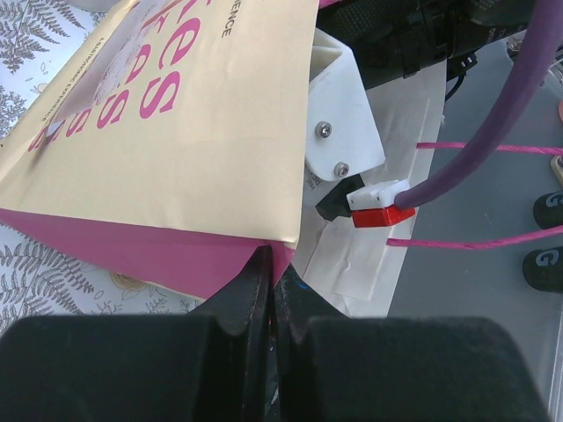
Q1. For this image, determine the depth of point (236,98). Measure in cm. Digits only.
A1. 11.0

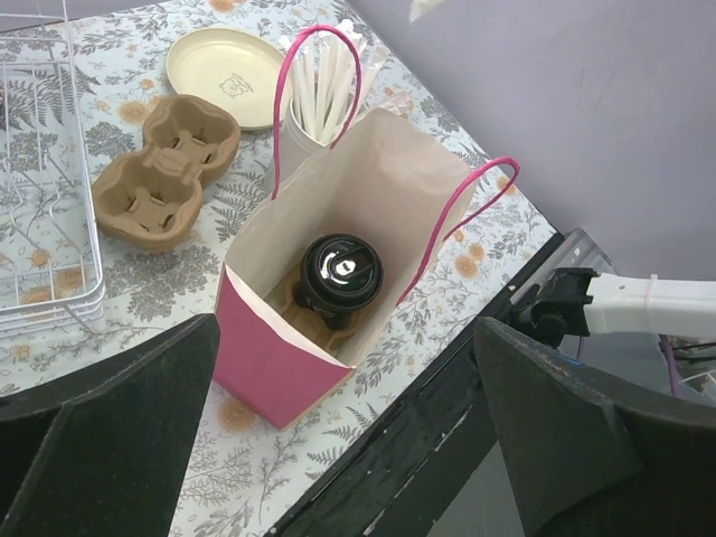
Q2. For this image, determine the depth of point (145,418). Measure in cm. Digits only.
A2. 9.8

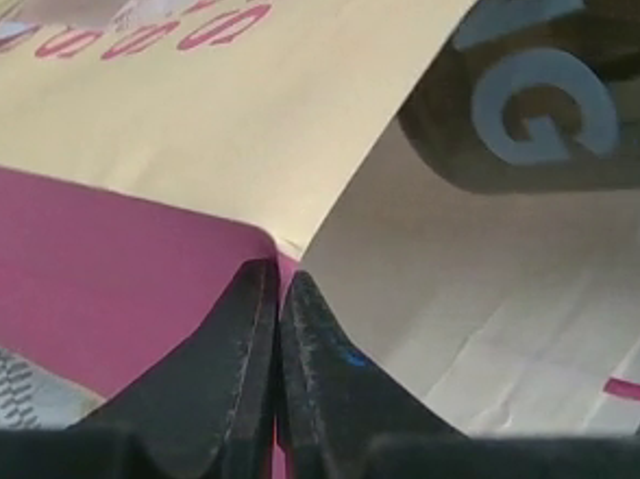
Q3. For this image, determine the depth of point (33,395). Measure in cm. Digits only.
A3. 40.1

